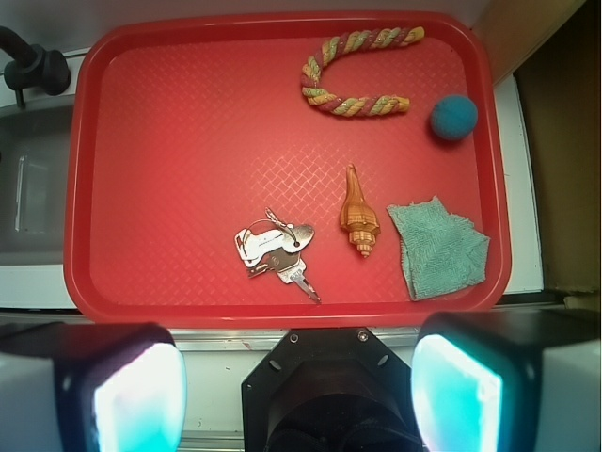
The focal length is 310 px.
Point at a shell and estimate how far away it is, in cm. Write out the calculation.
Position in the image: (357, 214)
Edge pixels: (340, 219), (369, 206)
Apparent size = sqrt((369 - 340)**2 + (219 - 206)**2) = 32 px
Physical size ~ 2.8 cm
Depth = focal length * physical size / apparent size = 310 * 2.8 / 32 = 27.1 cm
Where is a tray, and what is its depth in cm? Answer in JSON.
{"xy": [188, 140], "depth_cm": 31.0}
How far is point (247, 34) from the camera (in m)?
0.313
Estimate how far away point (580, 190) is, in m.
0.241
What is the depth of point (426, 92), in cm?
30.3
